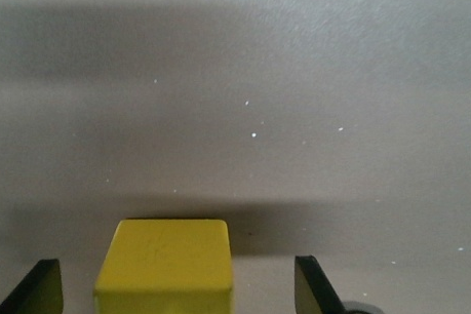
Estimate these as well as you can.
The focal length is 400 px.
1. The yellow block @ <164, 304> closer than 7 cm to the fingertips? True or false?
True.
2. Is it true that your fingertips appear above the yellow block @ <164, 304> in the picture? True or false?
True.
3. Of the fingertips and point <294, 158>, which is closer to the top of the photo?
Point <294, 158>.
